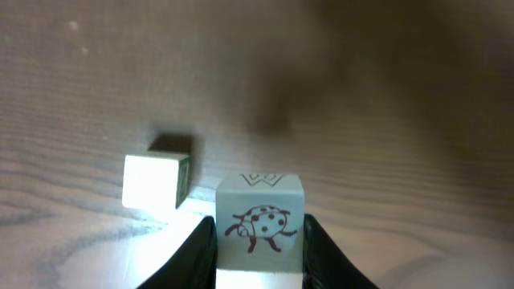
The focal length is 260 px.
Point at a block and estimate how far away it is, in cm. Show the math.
Location: (259, 197)
Opposite edges: (259, 173), (259, 270)
Span in the image = 270 - 173 = 97 px
True span ≈ 3.5 cm
Depth = focal length × true span / span in the image = 260 × 3.5 / 97 = 9.4 cm
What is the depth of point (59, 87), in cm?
17.2
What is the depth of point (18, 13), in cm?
16.8
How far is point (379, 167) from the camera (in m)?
0.179
